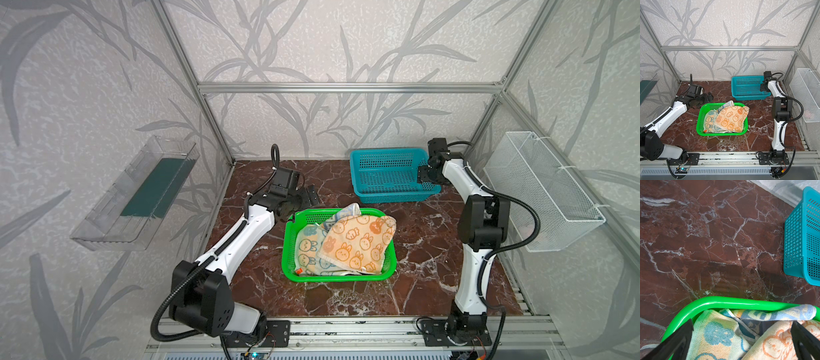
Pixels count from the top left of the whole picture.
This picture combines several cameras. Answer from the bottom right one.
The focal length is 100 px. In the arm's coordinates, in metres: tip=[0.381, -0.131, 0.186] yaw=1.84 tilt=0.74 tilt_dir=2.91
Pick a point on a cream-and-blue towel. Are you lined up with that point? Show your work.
Cream-and-blue towel: at (716, 335)
Going straight down, the gripper lands at: (712, 303)
Offset right in the image ≈ 0.003 m
Offset up in the image ≈ -0.052 m
Image right, in the arm's axes = (cos(yaw), sin(yaw)) = (cos(1.84), sin(1.84)) = (-0.266, 0.964)
Image up, in the arm's axes = (-sin(yaw), cos(yaw)) = (-0.964, -0.266)
Move = offset right × image right + offset up × image up = 0.003 × (-0.266, 0.964) + (-0.052) × (-0.964, -0.266) = (0.049, 0.017) m
New position = tip + move = (0.381, -0.131) + (0.049, 0.017) = (0.430, -0.114) m
Distance to move = √(0.049² + 0.017²) = 0.052 m
Lined up (within 0.02 m)? 0.052 ≥ 0.02, so no
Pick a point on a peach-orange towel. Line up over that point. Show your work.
Peach-orange towel: at (784, 340)
Going straight down, the gripper lands at: (712, 303)
Offset right in the image ≈ 0.126 m
Offset up in the image ≈ -0.061 m
Image right, in the arm's axes = (cos(yaw), sin(yaw)) = (cos(1.84), sin(1.84)) = (-0.266, 0.964)
Image up, in the arm's axes = (-sin(yaw), cos(yaw)) = (-0.964, -0.266)
Move = offset right × image right + offset up × image up = 0.126 × (-0.266, 0.964) + (-0.061) × (-0.964, -0.266) = (0.025, 0.138) m
New position = tip + move = (0.381, -0.131) + (0.025, 0.138) = (0.406, 0.007) m
Distance to move = √(0.025² + 0.138²) = 0.140 m
Already lined up (within 0.02 m)? 0.140 ≥ 0.02, so no
